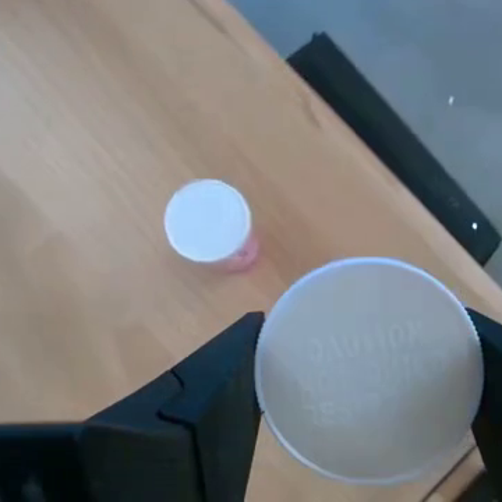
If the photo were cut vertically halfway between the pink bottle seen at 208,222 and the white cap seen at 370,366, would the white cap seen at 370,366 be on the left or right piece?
Right.

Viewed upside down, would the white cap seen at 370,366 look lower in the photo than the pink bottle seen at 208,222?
No.

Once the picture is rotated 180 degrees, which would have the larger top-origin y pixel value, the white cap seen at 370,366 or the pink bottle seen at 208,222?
The pink bottle.

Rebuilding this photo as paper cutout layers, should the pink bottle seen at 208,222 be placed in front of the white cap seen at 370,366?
No.

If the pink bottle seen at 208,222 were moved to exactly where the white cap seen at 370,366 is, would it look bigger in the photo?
Yes.

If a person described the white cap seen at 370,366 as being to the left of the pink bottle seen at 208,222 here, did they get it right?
No.

